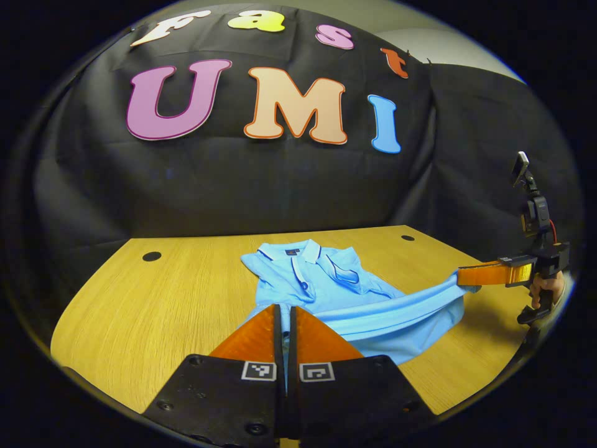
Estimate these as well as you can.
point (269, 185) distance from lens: 21.9in.
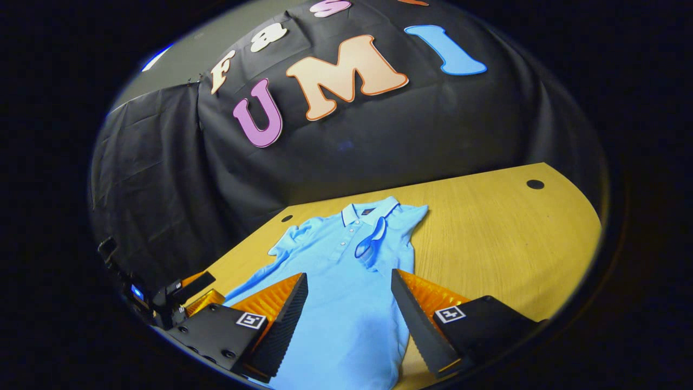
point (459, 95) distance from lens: 13.1in.
